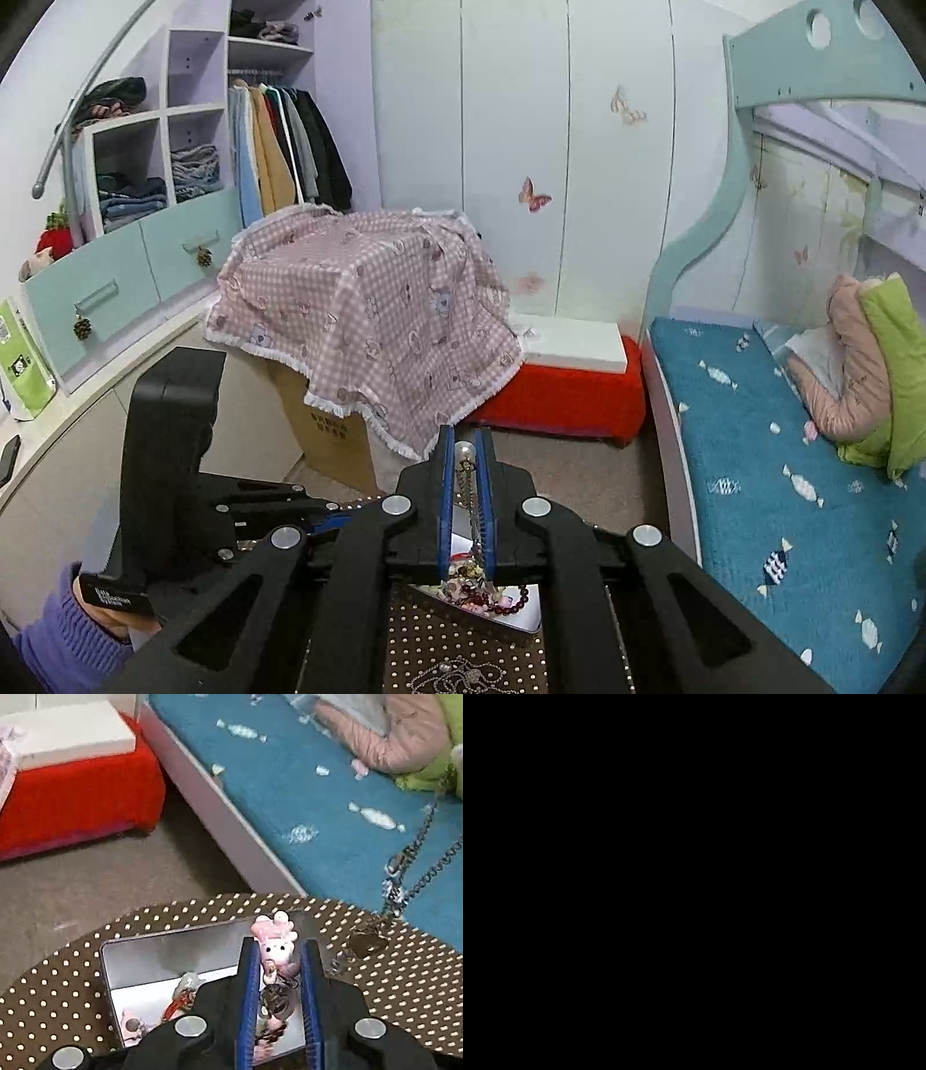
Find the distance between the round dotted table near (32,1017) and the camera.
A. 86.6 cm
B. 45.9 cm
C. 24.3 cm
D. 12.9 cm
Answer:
C.
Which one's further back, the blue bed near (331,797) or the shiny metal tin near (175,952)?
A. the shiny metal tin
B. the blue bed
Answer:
B.
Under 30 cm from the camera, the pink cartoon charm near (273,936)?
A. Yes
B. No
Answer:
A.
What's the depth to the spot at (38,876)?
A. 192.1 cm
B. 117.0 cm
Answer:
B.
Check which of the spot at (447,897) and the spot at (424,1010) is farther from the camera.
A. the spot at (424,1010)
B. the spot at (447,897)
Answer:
B.
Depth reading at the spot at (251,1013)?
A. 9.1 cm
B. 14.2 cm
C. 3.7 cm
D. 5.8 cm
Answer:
A.
